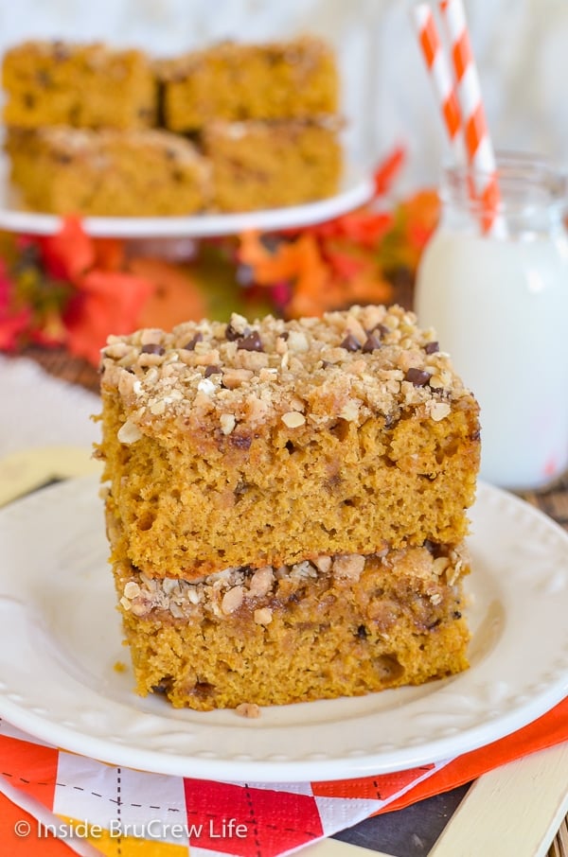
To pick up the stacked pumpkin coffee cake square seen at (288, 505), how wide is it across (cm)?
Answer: Looks like 6.9 centimeters.
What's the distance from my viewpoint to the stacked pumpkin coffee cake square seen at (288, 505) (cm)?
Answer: The camera is 28.0 centimeters from the stacked pumpkin coffee cake square seen at (288, 505).
